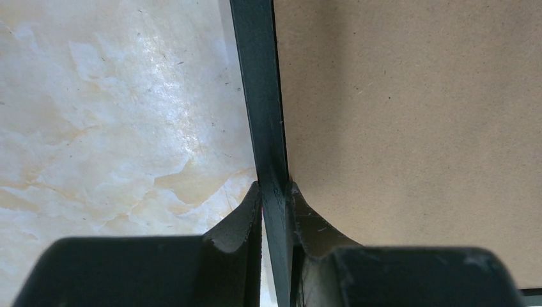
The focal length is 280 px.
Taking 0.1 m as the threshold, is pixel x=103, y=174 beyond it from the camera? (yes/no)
yes
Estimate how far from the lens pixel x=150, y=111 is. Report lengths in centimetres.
13.8 cm
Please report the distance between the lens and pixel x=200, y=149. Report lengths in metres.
0.150 m
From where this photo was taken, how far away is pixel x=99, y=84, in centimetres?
13.1 cm
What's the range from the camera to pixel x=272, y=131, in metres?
0.133 m
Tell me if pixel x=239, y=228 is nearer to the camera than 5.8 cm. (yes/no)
no
